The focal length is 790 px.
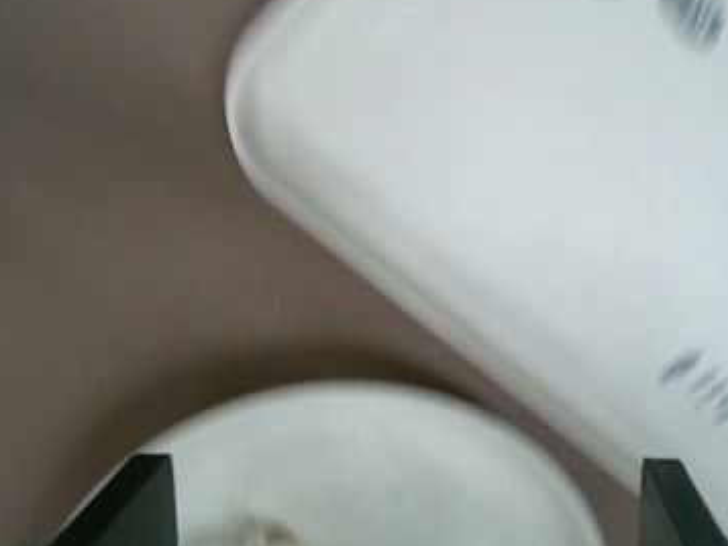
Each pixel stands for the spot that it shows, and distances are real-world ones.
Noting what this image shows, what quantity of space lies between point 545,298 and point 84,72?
16.7 centimetres

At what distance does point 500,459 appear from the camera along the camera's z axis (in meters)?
0.29

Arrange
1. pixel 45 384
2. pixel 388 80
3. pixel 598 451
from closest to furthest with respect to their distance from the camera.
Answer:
pixel 388 80, pixel 45 384, pixel 598 451

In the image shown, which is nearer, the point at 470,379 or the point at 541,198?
the point at 541,198

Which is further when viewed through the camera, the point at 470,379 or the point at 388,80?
the point at 470,379

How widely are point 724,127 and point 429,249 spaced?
0.11m

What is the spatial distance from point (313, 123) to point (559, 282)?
0.334 feet

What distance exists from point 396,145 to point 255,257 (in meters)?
0.06

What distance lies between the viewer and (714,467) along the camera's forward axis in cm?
30.3

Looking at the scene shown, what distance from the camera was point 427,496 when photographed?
0.29m

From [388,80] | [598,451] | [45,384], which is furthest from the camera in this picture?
[598,451]

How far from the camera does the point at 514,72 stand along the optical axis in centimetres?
25.3

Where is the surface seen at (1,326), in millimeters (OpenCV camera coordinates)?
(-114, 16, 266)

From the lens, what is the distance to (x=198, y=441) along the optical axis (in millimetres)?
272

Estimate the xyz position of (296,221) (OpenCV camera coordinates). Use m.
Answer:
(-0.021, -0.017, 0.263)

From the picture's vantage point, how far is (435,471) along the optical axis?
11.38 inches

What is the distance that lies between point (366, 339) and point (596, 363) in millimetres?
85

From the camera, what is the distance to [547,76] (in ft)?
0.84

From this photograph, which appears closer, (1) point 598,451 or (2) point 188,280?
(2) point 188,280

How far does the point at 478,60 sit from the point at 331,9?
50 millimetres

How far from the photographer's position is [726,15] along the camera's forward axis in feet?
0.83

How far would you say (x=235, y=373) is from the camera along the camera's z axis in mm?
277

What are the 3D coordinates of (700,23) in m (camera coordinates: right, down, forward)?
(0.115, -0.085, 0.253)
